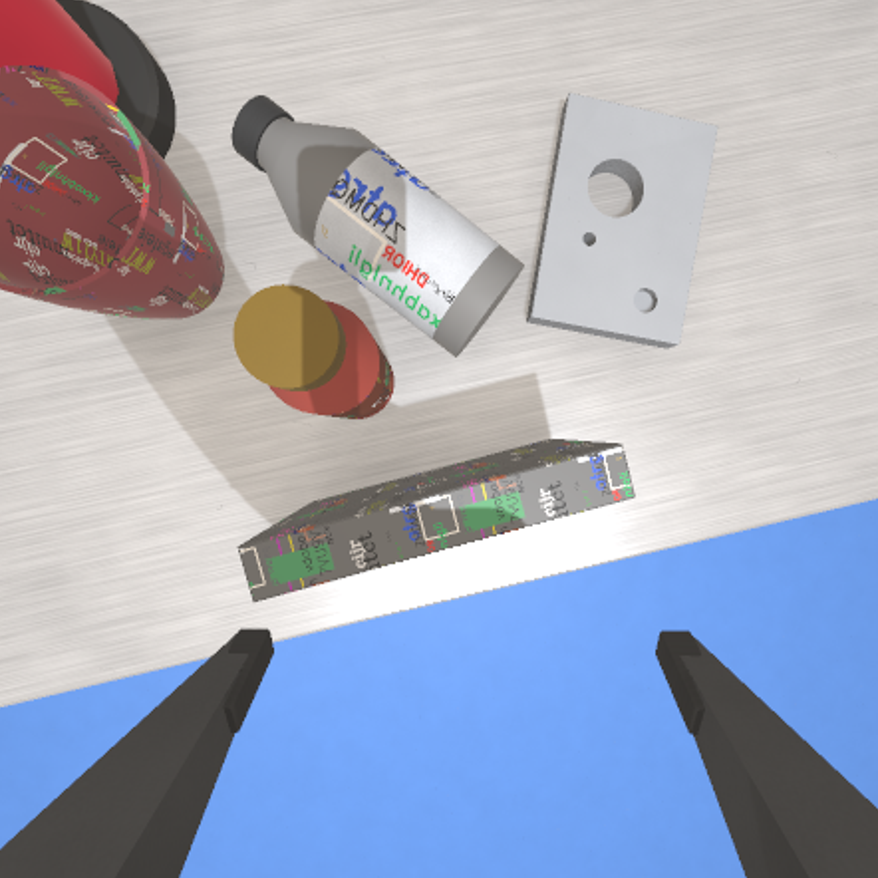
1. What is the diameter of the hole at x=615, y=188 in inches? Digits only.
1.2
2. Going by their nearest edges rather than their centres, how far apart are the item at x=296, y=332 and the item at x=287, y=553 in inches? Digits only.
1.5
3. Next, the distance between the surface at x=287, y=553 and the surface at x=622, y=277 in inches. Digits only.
8.7
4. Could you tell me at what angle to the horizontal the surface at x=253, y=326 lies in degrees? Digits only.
0
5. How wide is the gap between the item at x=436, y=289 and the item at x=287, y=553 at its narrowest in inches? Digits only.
2.2
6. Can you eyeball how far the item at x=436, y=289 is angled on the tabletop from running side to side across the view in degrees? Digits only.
37
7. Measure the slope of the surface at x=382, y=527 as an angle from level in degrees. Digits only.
0
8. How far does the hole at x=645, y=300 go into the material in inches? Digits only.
0.2
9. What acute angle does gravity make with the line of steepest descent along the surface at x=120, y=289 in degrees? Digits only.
3
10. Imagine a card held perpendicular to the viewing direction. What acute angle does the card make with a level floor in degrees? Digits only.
1
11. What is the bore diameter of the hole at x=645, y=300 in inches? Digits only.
0.5
